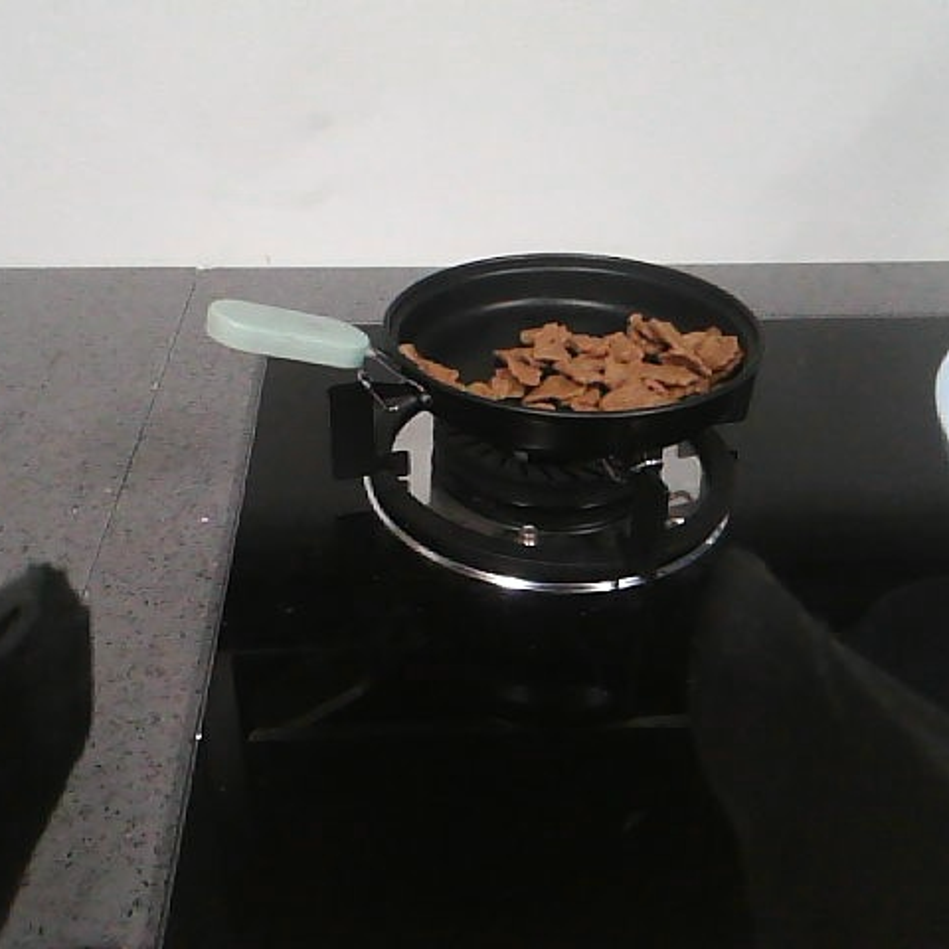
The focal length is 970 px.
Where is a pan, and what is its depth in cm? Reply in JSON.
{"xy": [467, 311], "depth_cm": 48.4}
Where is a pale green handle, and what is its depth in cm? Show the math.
Position in the image: (252, 327)
Endpoints: (206, 319), (369, 349)
Size in the image = sqrt((369 - 206)^2 + (349 - 319)^2) = 166 px
Actual size ≈ 6.4 cm
Distance = focal length * actual size / size in the image = 970 * 6.4 / 166 = 37.4 cm
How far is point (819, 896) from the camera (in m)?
0.083
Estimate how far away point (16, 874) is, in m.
0.088
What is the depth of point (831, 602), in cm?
40.8
